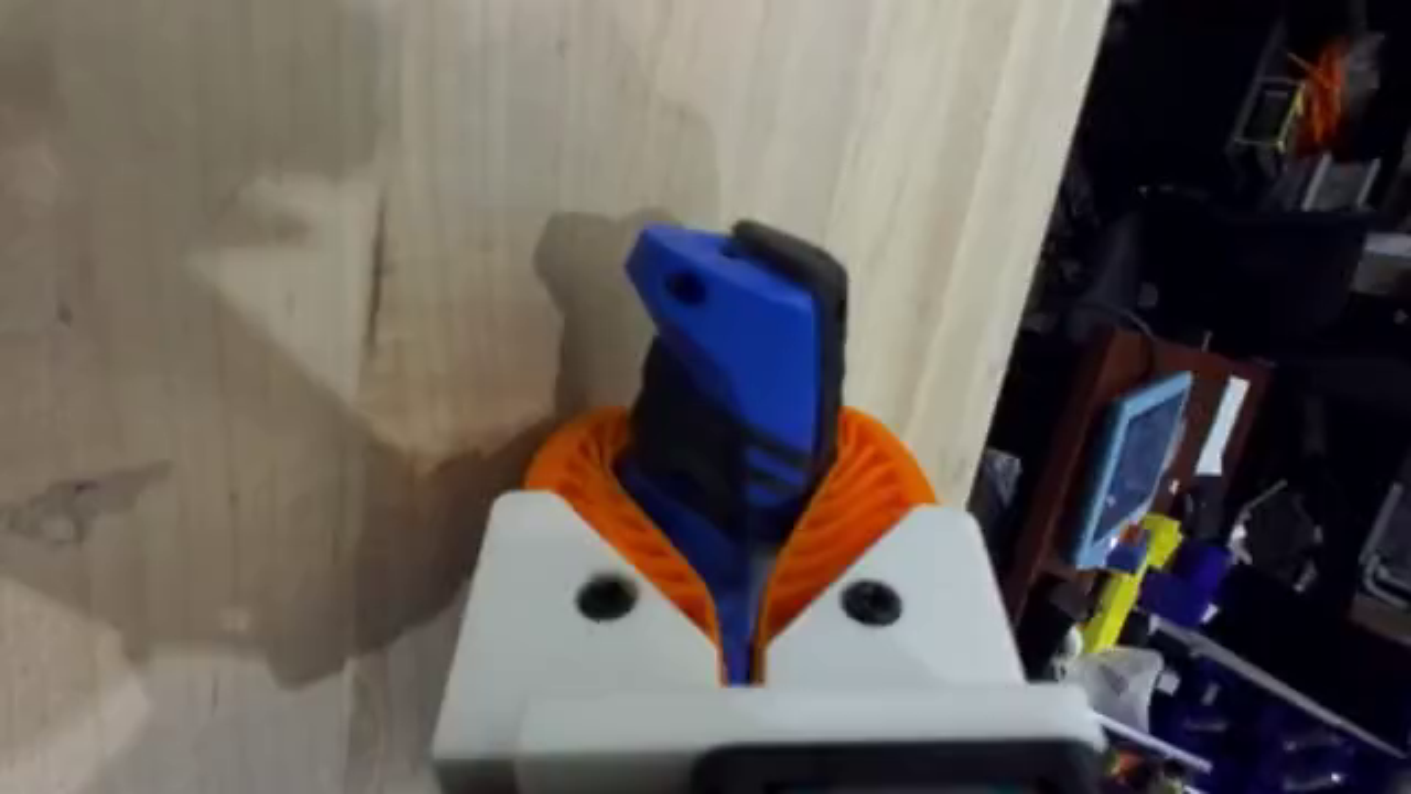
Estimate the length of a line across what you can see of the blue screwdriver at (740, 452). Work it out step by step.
True size: about 4.3 cm
Endpoints: (630, 447), (833, 458)
Apparent size = sqrt((833 - 630)^2 + (458 - 447)^2) = 203 px
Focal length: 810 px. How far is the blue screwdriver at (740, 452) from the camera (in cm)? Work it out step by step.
Depth = focal length * true size / apparent size = 810 * 4.3 / 203 = 17.2 cm
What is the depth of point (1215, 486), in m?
1.80
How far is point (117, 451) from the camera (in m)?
0.12
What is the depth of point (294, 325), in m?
0.14
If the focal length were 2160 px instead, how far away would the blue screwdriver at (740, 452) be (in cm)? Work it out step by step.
Depth = focal length * true size / apparent size = 2160 * 4.3 / 203 = 45.8 cm
